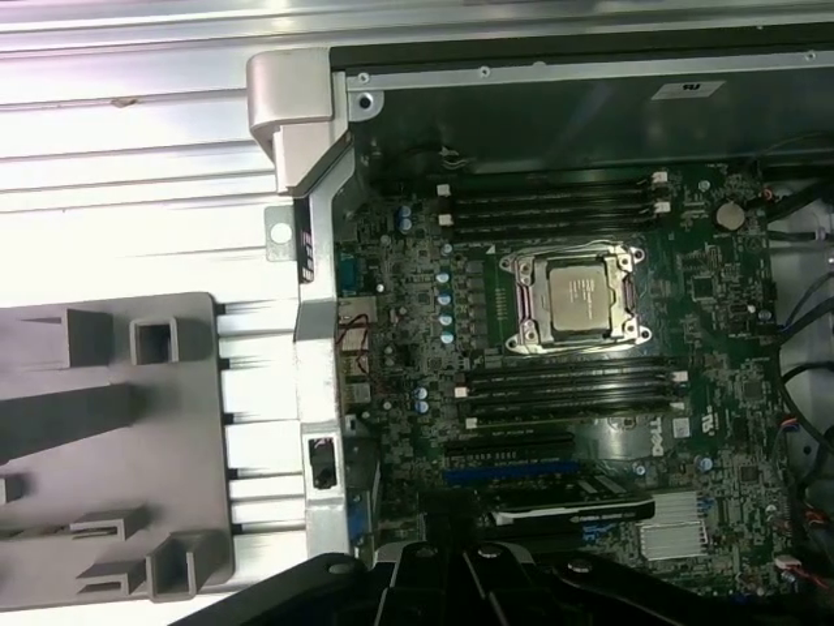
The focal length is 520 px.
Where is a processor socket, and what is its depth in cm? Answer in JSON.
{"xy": [575, 290], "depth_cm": 35.3}
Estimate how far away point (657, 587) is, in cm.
9.9
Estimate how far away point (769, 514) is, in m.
0.358
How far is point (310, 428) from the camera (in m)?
0.204
